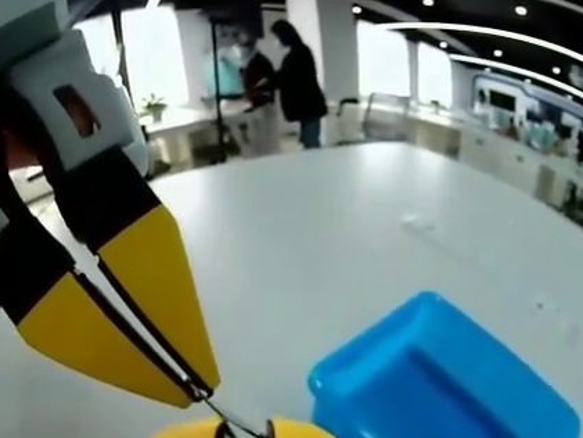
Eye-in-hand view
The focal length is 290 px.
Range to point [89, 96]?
Looks like 6.3cm.

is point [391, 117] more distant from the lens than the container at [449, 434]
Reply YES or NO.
YES

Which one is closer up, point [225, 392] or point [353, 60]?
point [225, 392]

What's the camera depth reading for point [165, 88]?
Around 287.1cm.

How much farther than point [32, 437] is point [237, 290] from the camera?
My estimate is 18.3cm.

